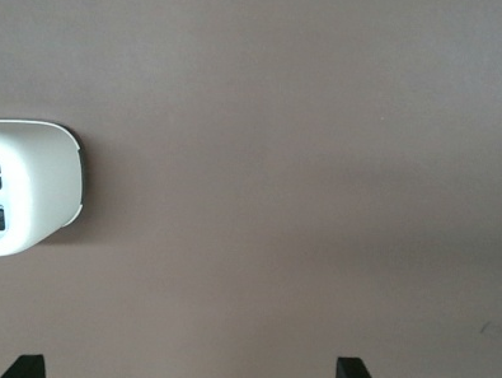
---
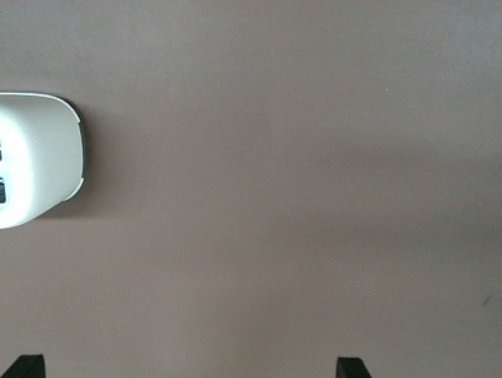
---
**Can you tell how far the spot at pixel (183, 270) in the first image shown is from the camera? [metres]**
0.646

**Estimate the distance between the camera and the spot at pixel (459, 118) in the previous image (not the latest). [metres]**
0.621

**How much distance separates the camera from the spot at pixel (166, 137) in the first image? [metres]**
0.616

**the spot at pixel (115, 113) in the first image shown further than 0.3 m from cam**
Yes.

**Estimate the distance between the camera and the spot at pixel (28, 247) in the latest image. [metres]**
0.644

